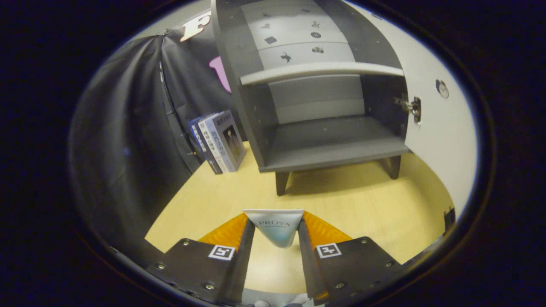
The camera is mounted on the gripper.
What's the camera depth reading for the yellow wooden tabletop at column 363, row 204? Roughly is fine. I'd say 25 cm.
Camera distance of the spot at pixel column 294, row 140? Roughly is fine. The camera is 34 cm from the spot at pixel column 294, row 140.
